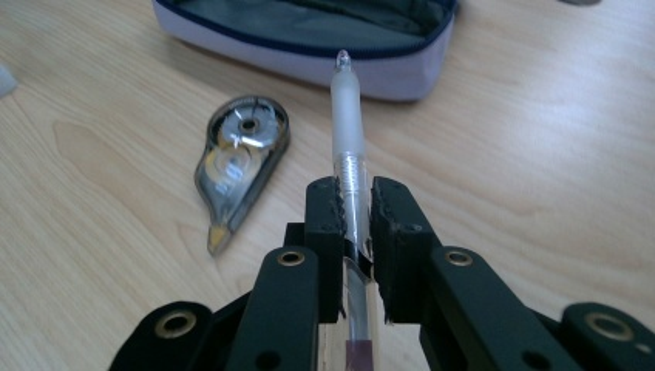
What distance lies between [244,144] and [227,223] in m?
0.049

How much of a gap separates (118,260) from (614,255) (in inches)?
9.85

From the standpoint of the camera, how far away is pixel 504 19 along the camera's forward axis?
11.49 inches

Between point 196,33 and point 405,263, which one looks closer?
point 405,263

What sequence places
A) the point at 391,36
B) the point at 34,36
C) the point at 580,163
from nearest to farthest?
the point at 580,163
the point at 391,36
the point at 34,36

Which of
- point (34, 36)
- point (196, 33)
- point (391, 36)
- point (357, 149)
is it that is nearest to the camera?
point (357, 149)

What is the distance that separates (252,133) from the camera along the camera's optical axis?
19.7cm

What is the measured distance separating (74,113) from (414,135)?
23.0 cm

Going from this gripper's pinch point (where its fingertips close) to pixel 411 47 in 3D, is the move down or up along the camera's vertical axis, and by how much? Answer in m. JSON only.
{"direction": "up", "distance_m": 0.085}

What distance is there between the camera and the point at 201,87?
0.242m

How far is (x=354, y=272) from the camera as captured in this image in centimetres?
8.9

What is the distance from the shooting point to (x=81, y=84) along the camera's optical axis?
245 millimetres

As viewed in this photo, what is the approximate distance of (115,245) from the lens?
17.3cm

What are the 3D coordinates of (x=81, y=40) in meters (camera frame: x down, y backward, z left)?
(-0.119, -0.275, 0.203)

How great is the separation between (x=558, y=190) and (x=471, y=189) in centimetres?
4.9

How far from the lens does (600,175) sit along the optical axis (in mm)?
196

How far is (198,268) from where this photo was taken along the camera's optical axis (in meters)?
0.166

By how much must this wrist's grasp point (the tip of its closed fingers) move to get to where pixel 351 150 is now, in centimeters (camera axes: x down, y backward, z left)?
(-1.8, 0.3, 0.1)

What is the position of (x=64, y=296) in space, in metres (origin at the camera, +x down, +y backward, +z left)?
(0.053, -0.159, 0.125)

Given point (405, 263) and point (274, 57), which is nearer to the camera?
point (405, 263)

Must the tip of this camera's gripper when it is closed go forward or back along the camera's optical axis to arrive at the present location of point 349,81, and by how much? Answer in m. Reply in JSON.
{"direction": "forward", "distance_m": 0.025}

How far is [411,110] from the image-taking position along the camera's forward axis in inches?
8.93

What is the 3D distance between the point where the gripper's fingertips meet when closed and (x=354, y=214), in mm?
17

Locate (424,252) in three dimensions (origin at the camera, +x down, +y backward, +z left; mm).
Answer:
(15, -75, -22)

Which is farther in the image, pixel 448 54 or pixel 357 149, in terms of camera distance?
pixel 448 54

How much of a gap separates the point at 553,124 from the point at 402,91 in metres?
0.104
